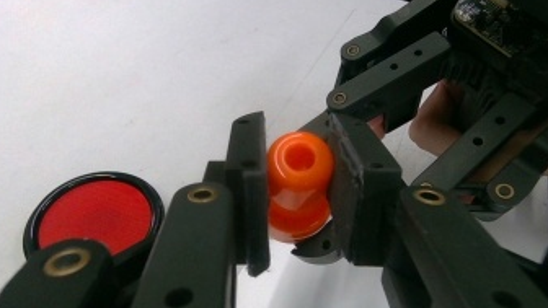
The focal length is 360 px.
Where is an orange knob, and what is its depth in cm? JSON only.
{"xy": [299, 155], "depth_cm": 10.6}
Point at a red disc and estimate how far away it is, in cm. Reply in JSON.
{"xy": [100, 212], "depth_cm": 18.8}
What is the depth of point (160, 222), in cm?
18.9
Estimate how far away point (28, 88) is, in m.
0.258
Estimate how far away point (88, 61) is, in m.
0.285
